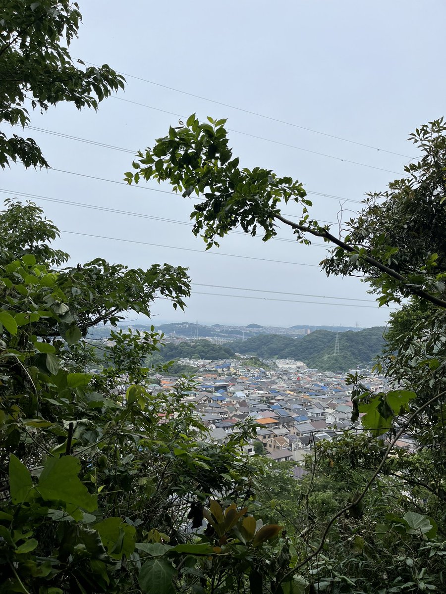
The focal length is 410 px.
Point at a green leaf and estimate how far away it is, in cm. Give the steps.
Pixel: (65, 483)
Opposite edges: (45, 464), (94, 510)
Size in pixels = √((94 - 45)² + (510 - 464)²) = 67 px
Actual size ≈ 15.0 cm
Distance from the camera = focal length · actual size / size in pixels = 410 · 15.0 / 67 = 91.8 cm
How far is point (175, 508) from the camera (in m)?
1.277
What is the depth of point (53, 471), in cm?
91.1
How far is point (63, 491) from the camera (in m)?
0.914
